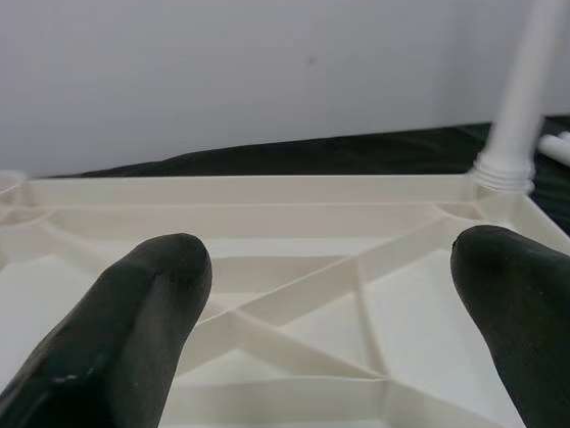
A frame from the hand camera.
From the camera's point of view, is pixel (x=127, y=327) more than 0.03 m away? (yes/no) yes
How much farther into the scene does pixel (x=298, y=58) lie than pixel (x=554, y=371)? Looks like 0.404 m.
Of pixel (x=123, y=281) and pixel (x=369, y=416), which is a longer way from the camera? Pixel (x=369, y=416) sits farther back.
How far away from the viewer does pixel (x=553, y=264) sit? 0.072 m.
